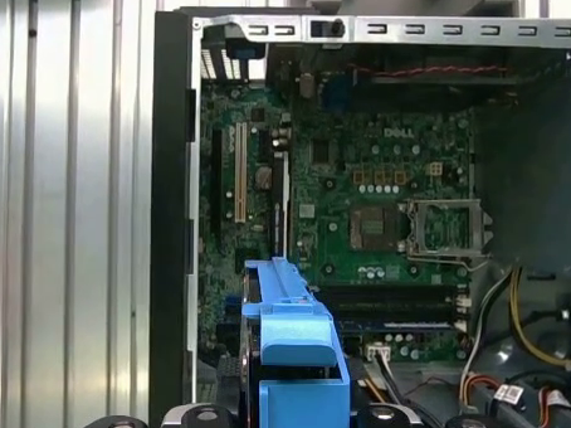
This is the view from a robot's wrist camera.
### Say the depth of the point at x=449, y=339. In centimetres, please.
45 centimetres

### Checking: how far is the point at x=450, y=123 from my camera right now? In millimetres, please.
449 millimetres

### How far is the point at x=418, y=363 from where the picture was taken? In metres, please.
0.45 metres

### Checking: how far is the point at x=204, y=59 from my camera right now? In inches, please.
14 inches

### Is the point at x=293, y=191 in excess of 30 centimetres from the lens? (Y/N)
Y

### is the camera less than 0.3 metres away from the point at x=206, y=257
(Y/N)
N

